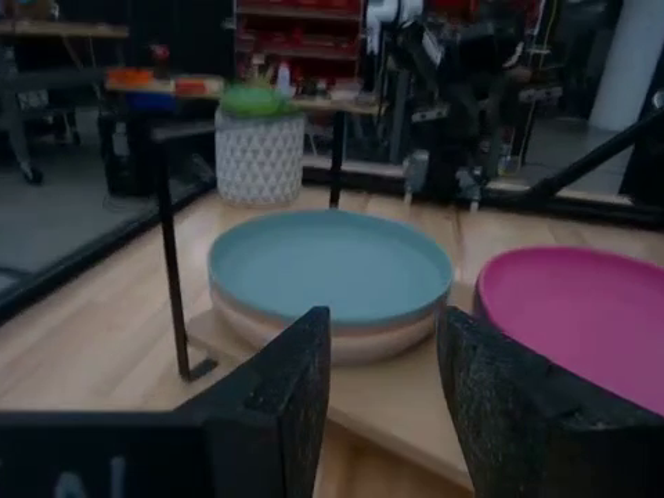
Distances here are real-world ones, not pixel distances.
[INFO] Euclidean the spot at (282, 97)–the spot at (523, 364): 64 cm
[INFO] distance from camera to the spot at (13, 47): 344 cm
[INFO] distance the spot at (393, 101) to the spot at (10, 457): 291 cm
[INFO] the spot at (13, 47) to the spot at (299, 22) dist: 215 cm
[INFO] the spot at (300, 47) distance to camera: 337 cm
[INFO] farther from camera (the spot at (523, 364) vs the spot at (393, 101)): the spot at (393, 101)
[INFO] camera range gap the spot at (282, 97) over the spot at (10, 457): 62 cm
